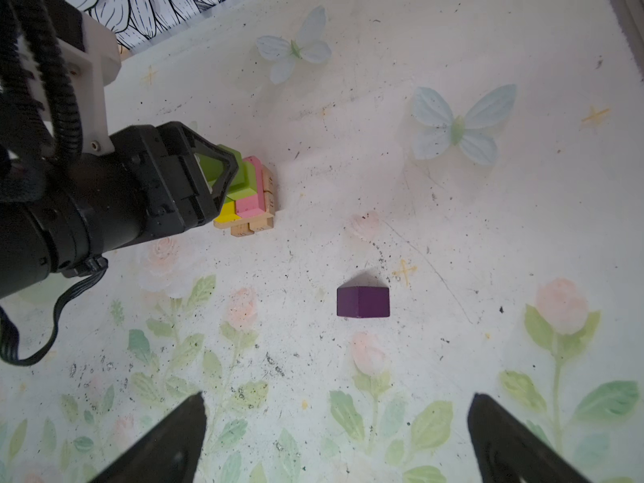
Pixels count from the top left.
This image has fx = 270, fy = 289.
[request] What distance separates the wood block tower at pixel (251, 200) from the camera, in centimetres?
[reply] 30.4 centimetres
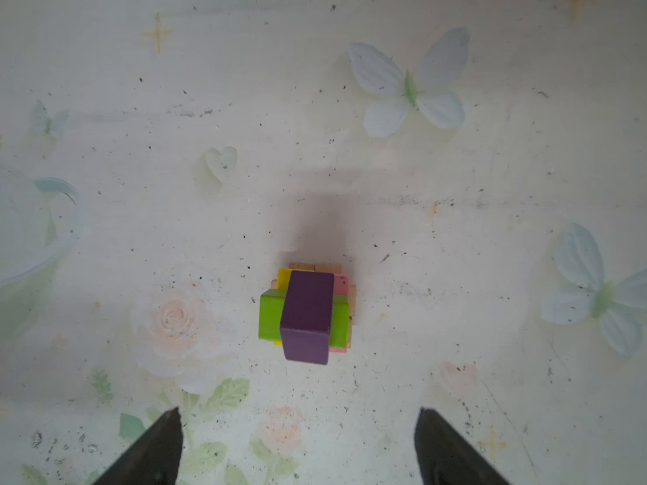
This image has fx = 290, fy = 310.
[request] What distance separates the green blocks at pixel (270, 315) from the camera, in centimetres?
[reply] 19.6 centimetres
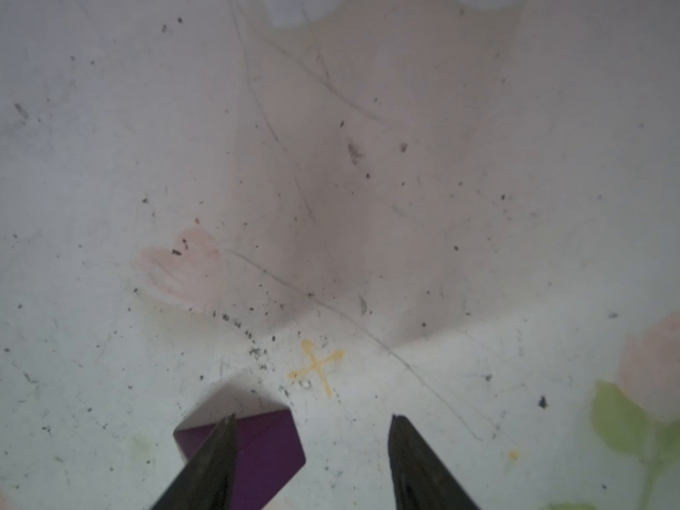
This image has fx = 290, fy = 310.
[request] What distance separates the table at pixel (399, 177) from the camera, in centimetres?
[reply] 10.7 centimetres
